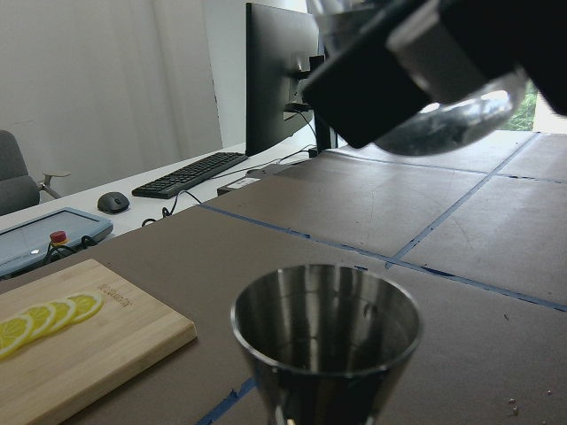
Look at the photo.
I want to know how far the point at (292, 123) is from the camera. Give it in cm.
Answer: 114.3 cm
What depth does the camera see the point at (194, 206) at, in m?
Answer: 0.763 m
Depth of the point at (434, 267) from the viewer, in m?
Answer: 0.493 m
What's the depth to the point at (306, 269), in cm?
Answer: 22.2 cm
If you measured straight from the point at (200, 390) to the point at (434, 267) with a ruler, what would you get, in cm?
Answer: 30.2 cm
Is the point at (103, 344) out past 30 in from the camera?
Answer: no
